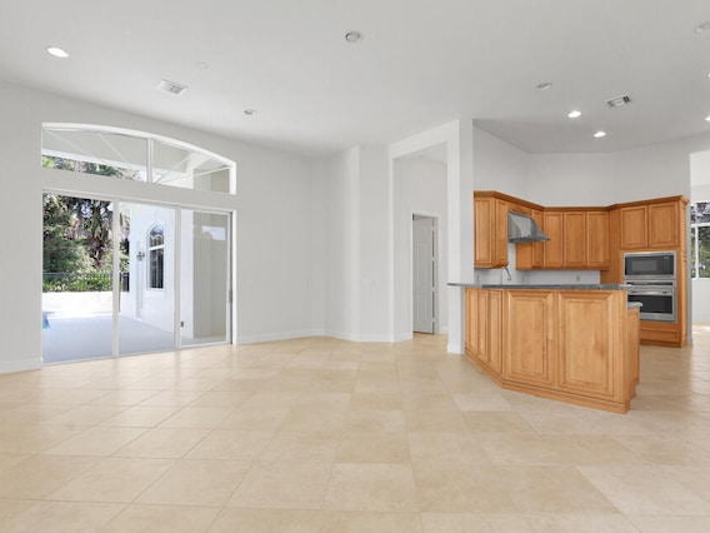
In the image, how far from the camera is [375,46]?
4.07 m

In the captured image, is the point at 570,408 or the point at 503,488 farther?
the point at 570,408

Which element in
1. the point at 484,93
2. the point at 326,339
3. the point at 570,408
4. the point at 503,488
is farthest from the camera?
the point at 326,339

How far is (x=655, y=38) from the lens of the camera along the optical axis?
403cm

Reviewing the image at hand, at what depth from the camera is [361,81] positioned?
190 inches

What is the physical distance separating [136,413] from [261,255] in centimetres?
411

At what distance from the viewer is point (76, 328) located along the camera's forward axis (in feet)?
17.7

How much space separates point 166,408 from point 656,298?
7.67 metres

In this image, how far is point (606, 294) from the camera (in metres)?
3.45

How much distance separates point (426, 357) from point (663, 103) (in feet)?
15.4

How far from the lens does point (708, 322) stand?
410 inches

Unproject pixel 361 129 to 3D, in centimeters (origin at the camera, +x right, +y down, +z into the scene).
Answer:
(10, -217, 644)

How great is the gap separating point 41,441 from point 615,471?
3655 mm

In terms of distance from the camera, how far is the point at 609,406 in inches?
135

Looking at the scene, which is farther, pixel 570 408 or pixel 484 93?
pixel 484 93

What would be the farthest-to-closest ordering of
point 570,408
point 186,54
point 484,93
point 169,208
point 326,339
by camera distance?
1. point 326,339
2. point 169,208
3. point 484,93
4. point 186,54
5. point 570,408

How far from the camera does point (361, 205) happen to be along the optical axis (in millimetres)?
7230

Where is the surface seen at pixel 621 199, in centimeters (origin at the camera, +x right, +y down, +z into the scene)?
(495, -124, 770)

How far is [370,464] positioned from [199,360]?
3.79 m

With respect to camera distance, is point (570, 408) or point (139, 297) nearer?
point (570, 408)

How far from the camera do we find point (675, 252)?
22.5ft

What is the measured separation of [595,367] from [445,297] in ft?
15.2

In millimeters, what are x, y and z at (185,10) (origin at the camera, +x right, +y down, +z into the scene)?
(-1465, -2207, 3461)
